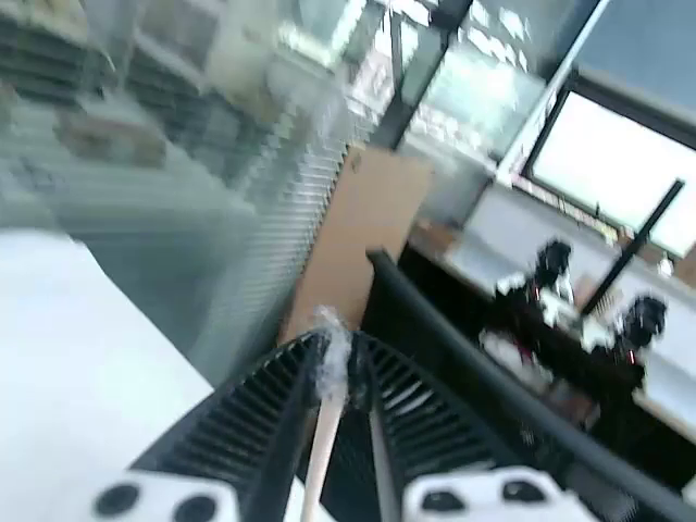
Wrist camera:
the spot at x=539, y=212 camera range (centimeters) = 222.4
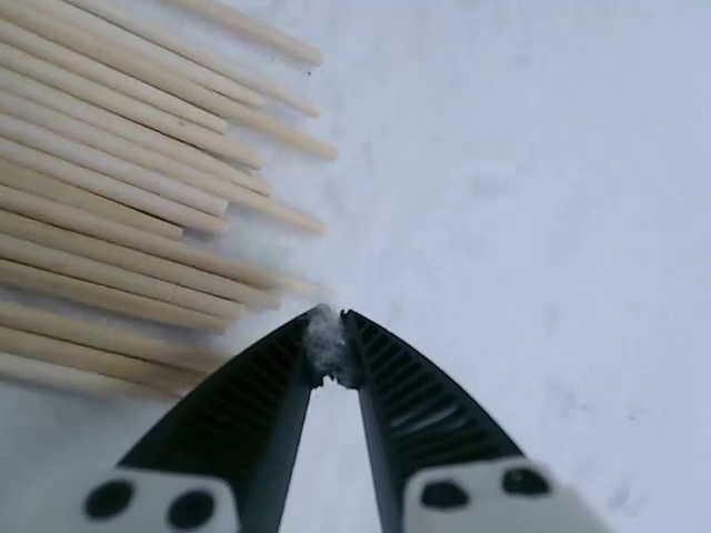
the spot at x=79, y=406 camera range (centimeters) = 12.9
